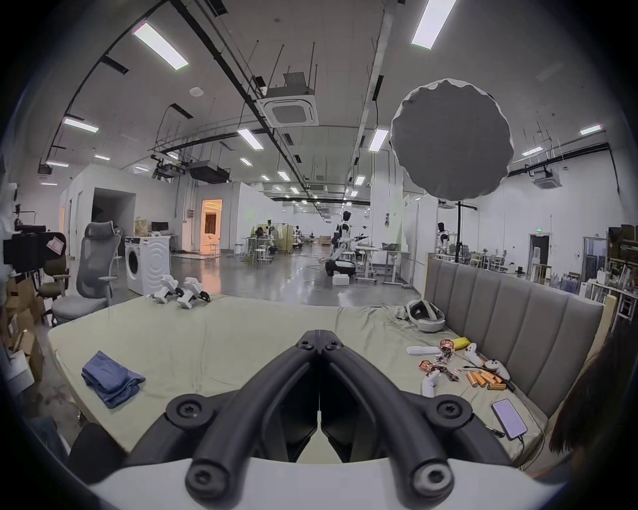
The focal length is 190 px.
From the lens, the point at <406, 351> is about 68 centimetres away.
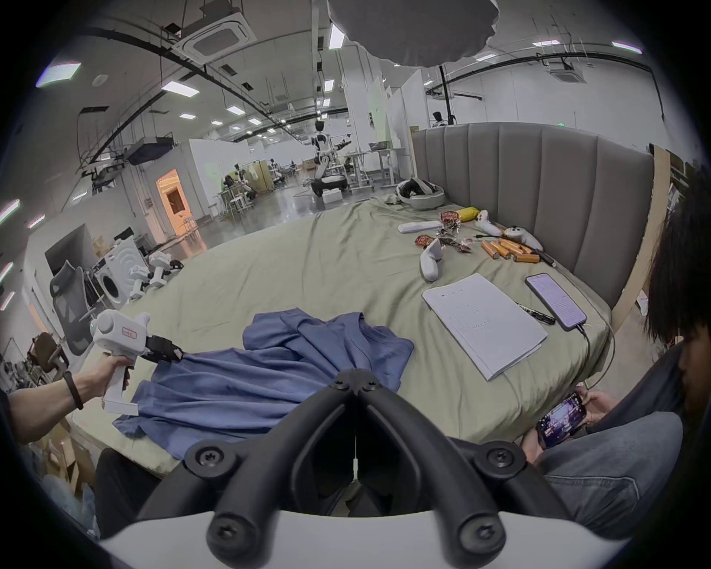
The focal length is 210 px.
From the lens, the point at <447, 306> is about 37 centimetres away.
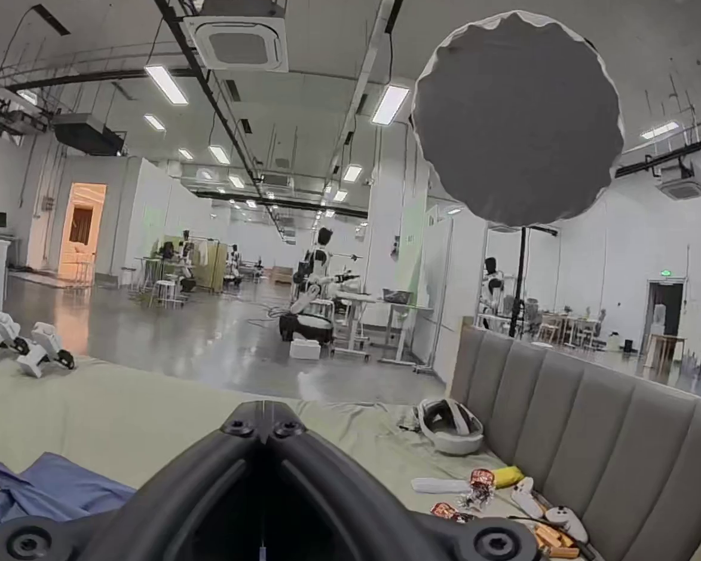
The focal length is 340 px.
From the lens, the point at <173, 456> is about 66 centimetres away.
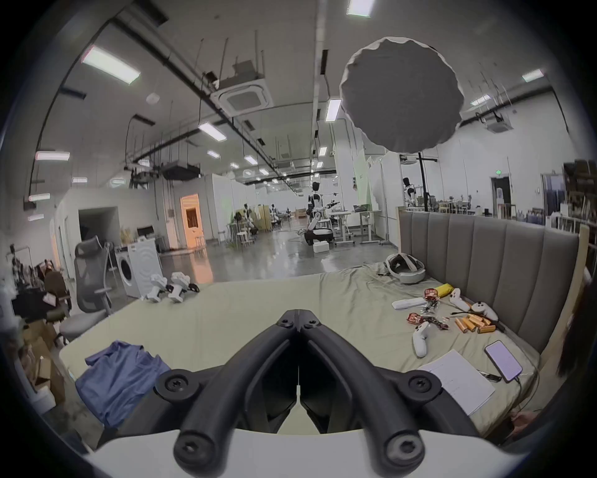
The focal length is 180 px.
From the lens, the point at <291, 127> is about 684 centimetres away.
